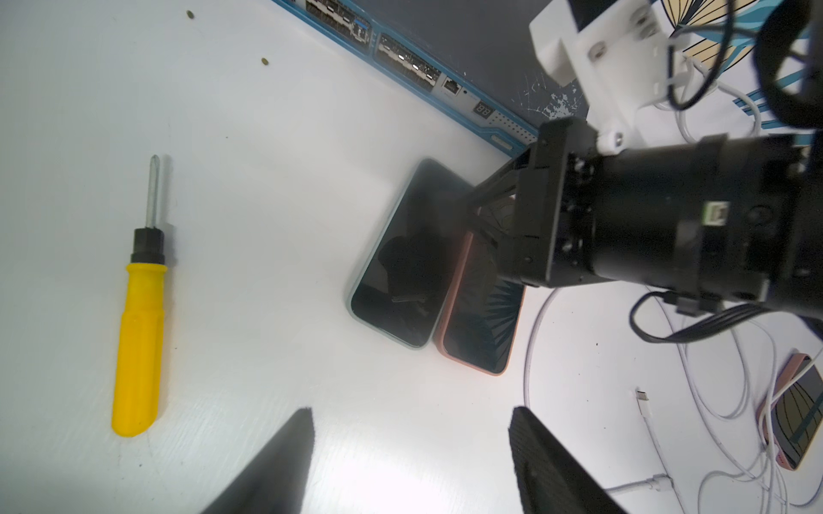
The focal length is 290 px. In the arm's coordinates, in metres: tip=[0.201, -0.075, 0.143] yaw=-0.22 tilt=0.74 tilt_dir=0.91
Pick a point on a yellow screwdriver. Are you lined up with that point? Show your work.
Yellow screwdriver: at (137, 338)
Where the gripper would land if lowered straight down: (346, 359)
Gap right in the picture: about -0.123 m
Gap up in the picture: about 0.019 m
Picture right, in the arm's axes = (cos(yaw), sin(yaw)) = (cos(-0.22), sin(-0.22)) = (0.976, -0.218)
Picture up, in the arm's axes = (-sin(yaw), cos(yaw)) = (0.218, 0.976)
Move = gap right * picture right + gap up * picture up = -0.123 * (0.976, -0.218) + 0.019 * (0.218, 0.976) = (-0.116, 0.045) m
New position = tip + move = (0.201, -0.075) + (-0.116, 0.045) = (0.085, -0.030) m
Distance to move = sqrt((-0.116)^2 + 0.045^2) = 0.124 m
Lined up (within 0.02 m)? 0.124 >= 0.02, so no
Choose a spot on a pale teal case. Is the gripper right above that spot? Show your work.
Pale teal case: at (401, 267)
Where the gripper would land if lowered straight down: (346, 359)
Gap right in the picture: about 0.040 m
Gap up in the picture: about 0.066 m
Picture right, in the arm's axes = (cos(yaw), sin(yaw)) = (cos(-0.22), sin(-0.22)) = (0.976, -0.218)
Picture up, in the arm's axes = (-sin(yaw), cos(yaw)) = (0.218, 0.976)
Move = gap right * picture right + gap up * picture up = 0.040 * (0.976, -0.218) + 0.066 * (0.218, 0.976) = (0.053, 0.056) m
New position = tip + move = (0.201, -0.075) + (0.053, 0.056) = (0.254, -0.019) m
Distance to move = sqrt(0.053^2 + 0.056^2) = 0.077 m
Lined up (within 0.02 m)? 0.077 >= 0.02, so no
